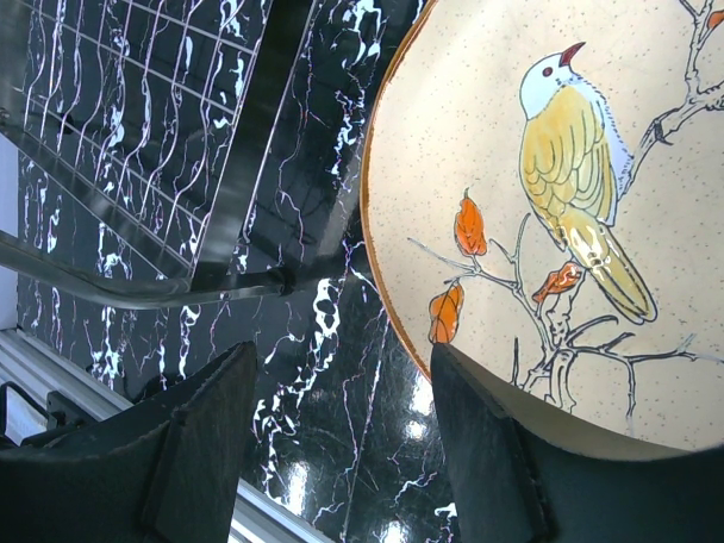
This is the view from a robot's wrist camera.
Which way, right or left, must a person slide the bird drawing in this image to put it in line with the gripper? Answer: Left
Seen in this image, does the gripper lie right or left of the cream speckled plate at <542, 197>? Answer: Left
